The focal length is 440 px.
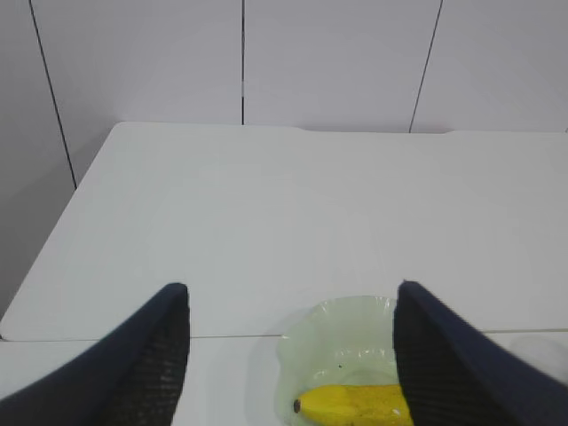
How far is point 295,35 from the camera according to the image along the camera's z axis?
2.869ft

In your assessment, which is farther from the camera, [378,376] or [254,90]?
[254,90]

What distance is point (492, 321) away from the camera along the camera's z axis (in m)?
0.554

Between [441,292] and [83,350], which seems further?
[441,292]

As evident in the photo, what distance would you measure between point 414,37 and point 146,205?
0.625m

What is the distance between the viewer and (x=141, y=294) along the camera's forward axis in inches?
21.73

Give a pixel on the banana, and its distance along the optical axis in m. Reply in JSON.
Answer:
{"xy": [355, 404], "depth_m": 0.413}

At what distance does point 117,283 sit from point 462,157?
2.358 feet

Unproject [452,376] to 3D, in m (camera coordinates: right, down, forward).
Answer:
(0.032, 0.034, 0.084)

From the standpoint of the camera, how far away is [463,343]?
86 mm

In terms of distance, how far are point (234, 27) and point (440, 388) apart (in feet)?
2.821

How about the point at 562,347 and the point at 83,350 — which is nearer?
the point at 83,350

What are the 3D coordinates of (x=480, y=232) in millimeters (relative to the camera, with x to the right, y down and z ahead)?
(316, 55, 710)

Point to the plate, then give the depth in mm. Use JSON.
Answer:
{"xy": [337, 324], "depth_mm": 491}

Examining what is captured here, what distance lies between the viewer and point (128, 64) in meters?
0.879

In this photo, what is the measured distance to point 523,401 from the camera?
0.217ft

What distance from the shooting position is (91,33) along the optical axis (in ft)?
2.752

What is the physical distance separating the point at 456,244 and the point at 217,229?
14.56 inches

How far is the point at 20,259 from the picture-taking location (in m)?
1.148
